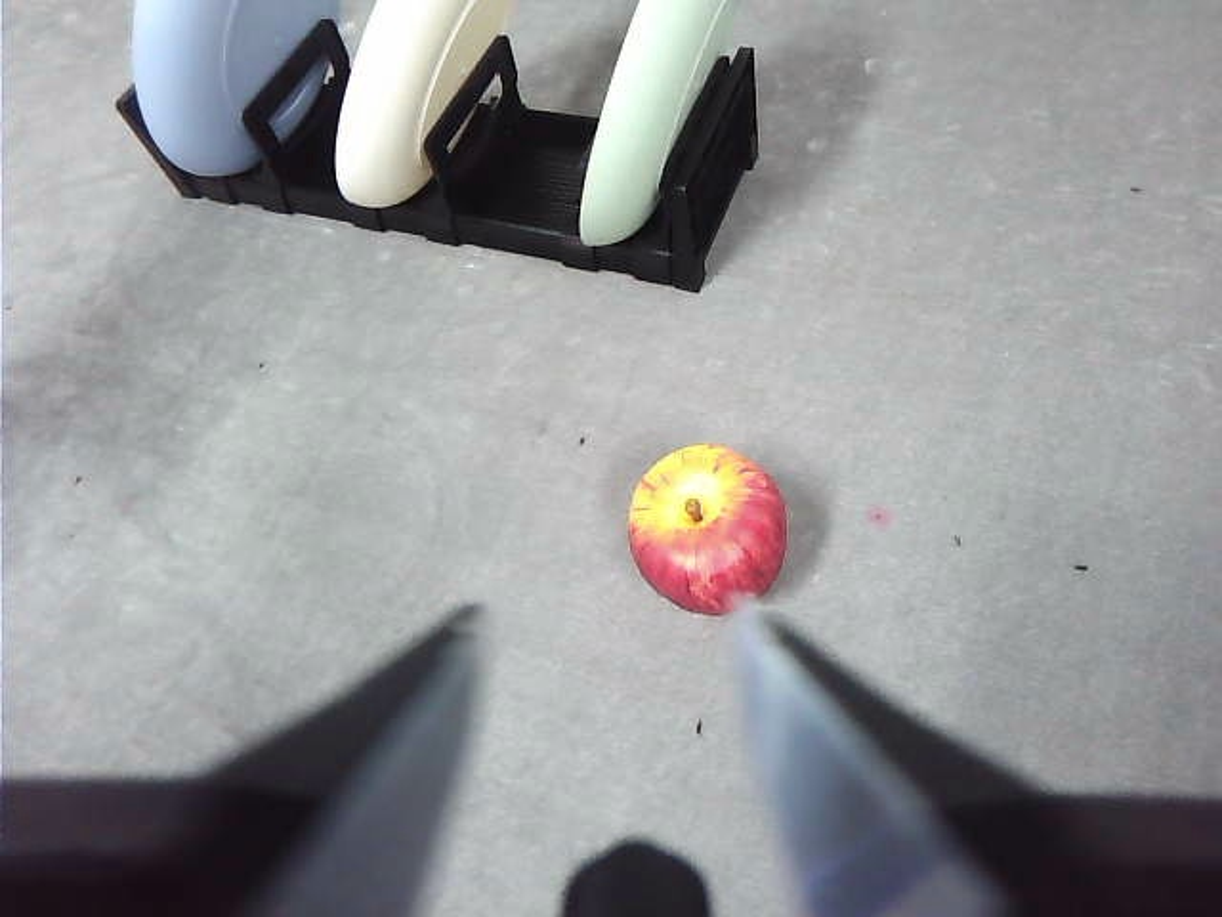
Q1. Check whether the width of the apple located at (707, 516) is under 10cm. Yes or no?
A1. Yes

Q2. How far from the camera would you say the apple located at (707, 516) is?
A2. About 14.6in from the camera.

